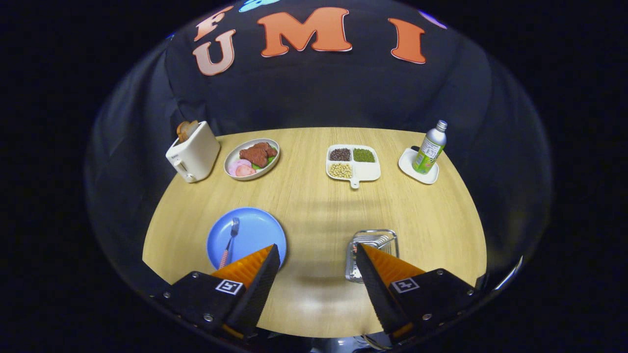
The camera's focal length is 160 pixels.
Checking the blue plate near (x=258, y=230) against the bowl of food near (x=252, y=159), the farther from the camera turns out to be the bowl of food.
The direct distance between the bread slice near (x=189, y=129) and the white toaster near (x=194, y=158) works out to 127 mm.
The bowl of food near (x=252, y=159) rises 37 mm from the table.
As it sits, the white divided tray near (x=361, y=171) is 19 mm tall.
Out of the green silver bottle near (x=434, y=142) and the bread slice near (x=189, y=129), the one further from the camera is the bread slice.
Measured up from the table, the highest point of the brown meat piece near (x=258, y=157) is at 36 mm.
